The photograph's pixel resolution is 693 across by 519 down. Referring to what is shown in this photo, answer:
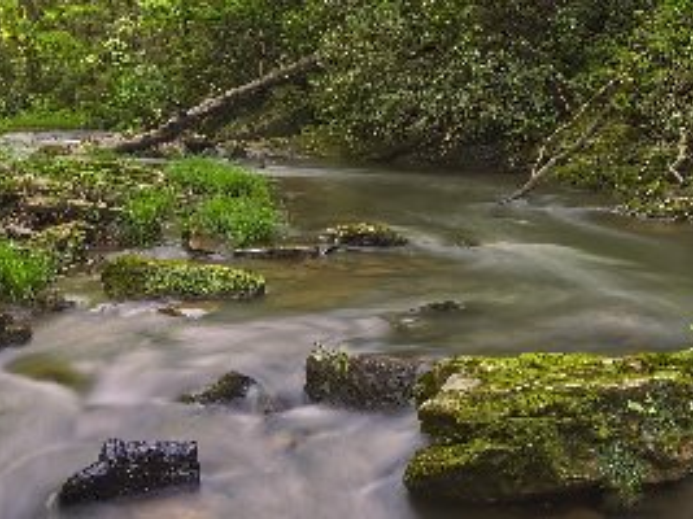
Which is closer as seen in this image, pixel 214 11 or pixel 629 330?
pixel 629 330

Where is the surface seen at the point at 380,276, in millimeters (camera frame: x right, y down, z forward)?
(312, 154, 10244)

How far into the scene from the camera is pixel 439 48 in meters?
18.8

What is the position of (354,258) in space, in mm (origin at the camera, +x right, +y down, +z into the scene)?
(85, -13, 11152)

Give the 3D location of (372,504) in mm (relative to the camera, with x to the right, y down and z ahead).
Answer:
(132, 1218, 5599)

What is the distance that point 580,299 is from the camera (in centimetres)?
916

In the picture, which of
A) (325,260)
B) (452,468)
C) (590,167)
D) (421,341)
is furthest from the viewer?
(590,167)

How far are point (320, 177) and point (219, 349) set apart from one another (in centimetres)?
1125

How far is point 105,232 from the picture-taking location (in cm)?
1210

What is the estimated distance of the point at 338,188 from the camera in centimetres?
1750

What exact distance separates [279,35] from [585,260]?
17.7 m

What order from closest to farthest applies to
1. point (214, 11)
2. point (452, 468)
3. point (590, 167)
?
point (452, 468) < point (590, 167) < point (214, 11)

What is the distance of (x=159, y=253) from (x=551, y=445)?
703 cm

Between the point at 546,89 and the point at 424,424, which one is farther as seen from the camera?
the point at 546,89

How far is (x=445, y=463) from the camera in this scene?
5299 mm

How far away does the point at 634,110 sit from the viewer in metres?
16.6

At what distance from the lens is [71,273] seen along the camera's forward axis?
10424 millimetres

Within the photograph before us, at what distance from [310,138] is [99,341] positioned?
16633 millimetres

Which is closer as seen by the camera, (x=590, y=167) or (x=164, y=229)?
(x=164, y=229)

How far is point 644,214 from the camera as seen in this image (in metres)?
13.5

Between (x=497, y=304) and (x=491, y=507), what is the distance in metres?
4.07

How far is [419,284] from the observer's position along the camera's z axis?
990cm

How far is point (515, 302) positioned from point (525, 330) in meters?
1.01
